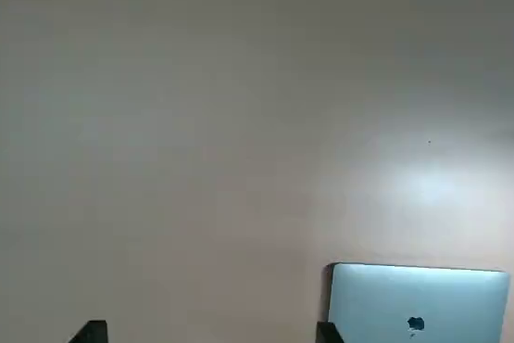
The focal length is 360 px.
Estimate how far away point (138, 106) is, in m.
0.58
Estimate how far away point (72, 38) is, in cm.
56.7
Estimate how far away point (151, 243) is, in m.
0.61
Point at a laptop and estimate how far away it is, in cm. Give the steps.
Location: (426, 323)
Edges: (329, 320), (501, 329)
Span in the image = sqrt((501 - 329)**2 + (329 - 320)**2) = 172 px
Real span ~ 30.0 cm
Depth = focal length * real span / span in the image = 360 * 30.0 / 172 = 62.8 cm
